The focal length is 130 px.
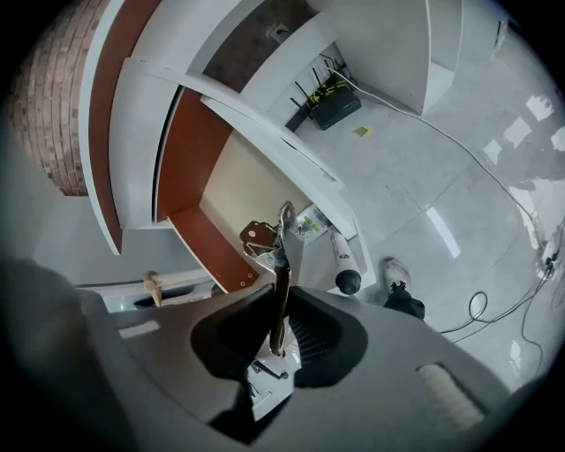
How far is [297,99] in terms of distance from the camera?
53.0 centimetres

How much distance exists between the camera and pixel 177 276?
27.5 cm

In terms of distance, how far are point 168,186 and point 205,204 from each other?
129 mm

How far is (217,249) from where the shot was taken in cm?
31.2

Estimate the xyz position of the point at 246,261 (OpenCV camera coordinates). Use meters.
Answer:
(-0.096, 0.108, 0.345)

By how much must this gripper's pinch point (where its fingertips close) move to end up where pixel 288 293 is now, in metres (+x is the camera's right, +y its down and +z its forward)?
(0.011, 0.005, -0.007)

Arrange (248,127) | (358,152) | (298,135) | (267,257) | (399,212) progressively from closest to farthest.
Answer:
(267,257) → (248,127) → (399,212) → (358,152) → (298,135)

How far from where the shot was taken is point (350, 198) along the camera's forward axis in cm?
55.0

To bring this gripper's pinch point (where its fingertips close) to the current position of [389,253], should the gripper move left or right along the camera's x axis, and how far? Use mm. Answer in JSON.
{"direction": "right", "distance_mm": 444}

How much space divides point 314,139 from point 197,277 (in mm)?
782

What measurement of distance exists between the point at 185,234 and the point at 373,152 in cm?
73.0

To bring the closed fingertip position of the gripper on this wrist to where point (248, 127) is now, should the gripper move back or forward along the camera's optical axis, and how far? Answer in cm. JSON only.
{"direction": "forward", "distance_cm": 2.7}

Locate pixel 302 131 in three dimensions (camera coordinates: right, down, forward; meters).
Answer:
(0.112, -0.511, 0.674)

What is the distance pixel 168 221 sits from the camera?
0.272 m

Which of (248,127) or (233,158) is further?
(233,158)

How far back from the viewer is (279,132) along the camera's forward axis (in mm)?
232

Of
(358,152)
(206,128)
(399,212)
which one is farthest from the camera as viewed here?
(358,152)

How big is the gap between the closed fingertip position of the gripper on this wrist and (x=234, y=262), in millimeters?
248

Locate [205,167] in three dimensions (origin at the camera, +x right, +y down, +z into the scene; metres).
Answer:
(-0.169, -0.119, 0.258)

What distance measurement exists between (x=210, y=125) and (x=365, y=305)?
11.81 inches

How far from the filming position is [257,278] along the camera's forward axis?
0.335 m

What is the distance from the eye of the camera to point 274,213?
0.847ft

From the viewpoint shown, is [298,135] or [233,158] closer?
[233,158]

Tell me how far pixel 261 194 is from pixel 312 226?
11.4 cm

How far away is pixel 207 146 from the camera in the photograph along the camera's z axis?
0.218 meters

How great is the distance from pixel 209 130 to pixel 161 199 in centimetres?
16.8

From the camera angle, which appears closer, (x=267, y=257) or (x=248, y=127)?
(x=267, y=257)
